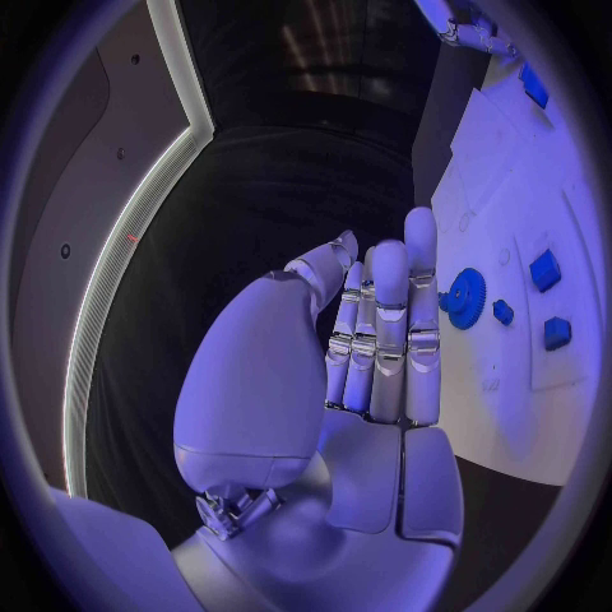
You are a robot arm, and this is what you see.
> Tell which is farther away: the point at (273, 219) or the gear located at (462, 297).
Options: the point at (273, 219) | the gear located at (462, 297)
the point at (273, 219)
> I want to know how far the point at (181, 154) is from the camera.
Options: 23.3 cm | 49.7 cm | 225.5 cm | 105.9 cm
105.9 cm
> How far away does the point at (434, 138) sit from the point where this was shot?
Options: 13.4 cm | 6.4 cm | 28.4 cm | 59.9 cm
28.4 cm
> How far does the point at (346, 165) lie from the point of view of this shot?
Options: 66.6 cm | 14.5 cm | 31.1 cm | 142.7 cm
66.6 cm
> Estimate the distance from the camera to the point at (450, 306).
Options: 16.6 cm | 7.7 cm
16.6 cm
